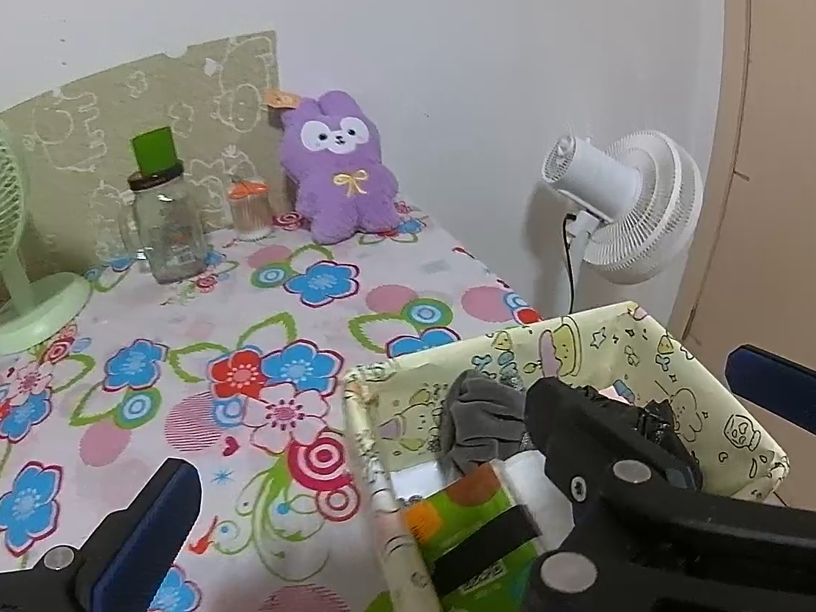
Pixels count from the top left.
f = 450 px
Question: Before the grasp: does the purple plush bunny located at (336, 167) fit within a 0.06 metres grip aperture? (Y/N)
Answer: N

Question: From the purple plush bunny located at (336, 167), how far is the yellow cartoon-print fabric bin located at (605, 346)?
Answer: about 0.403 metres

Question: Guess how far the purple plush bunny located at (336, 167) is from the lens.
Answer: about 0.540 metres

